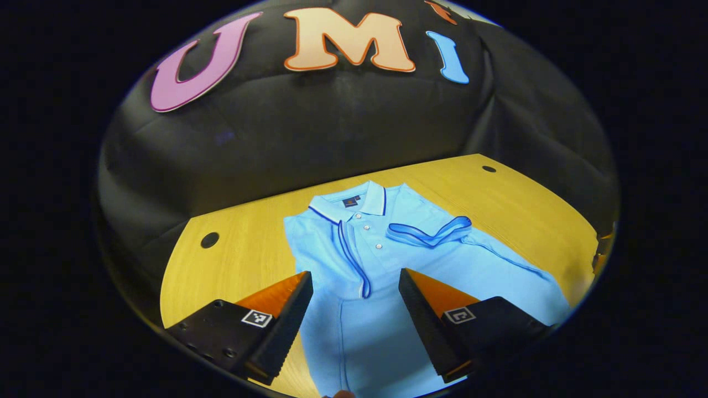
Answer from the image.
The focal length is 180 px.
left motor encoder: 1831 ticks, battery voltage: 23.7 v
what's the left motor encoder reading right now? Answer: 1831 ticks
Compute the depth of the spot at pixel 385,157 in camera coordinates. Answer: It's roughly 18.0 inches from the lens.
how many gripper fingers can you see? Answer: two
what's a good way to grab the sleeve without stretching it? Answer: pinch the cuff edge gently and lift slowly
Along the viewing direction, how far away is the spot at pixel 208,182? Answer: Roughly 12.7 inches from the viewpoint.
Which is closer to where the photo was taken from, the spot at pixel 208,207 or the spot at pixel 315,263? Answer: The closer one is the spot at pixel 315,263.
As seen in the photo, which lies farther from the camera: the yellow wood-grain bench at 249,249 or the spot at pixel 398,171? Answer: The spot at pixel 398,171 is deeper.
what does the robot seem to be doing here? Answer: it looks like it's folding a light blue polo shirt on a table.
